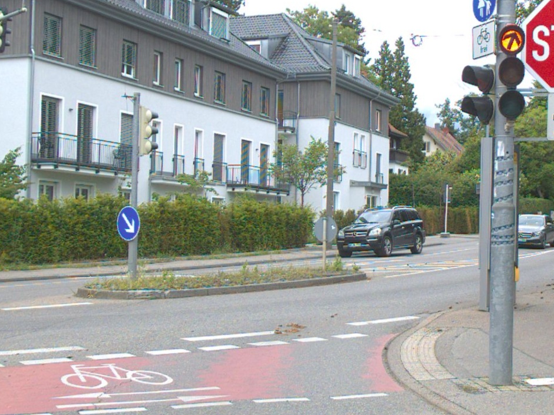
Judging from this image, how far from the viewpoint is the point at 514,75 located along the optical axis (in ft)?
27.9

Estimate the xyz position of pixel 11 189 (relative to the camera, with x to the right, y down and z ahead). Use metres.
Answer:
(-8.92, -0.59, 32.81)

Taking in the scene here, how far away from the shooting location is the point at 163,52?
4395 centimetres

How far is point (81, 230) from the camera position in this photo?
30.2 meters

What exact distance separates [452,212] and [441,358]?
53.5 meters

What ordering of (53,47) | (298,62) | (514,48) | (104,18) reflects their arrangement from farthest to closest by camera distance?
(298,62)
(104,18)
(53,47)
(514,48)

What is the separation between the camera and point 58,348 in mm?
10830

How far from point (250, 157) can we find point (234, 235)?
623 inches

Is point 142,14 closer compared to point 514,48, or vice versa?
point 514,48

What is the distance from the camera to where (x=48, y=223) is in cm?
2944

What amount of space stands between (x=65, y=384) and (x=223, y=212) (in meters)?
32.1

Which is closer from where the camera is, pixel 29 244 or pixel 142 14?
pixel 29 244

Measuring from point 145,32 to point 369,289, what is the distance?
85.6ft

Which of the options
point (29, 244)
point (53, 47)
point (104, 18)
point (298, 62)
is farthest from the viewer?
point (298, 62)

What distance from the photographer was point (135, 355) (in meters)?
10.4

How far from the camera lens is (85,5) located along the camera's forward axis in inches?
1512

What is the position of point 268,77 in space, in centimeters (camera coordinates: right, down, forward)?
(-47, -694, 5334)

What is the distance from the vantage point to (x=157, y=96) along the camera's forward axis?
4338 centimetres

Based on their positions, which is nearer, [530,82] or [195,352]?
[530,82]

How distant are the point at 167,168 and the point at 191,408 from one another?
3673 cm

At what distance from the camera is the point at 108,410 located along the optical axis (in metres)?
7.52

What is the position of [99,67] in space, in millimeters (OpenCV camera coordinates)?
(-7254, -5477, 39593)

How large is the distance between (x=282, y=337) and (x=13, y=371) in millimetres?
3798
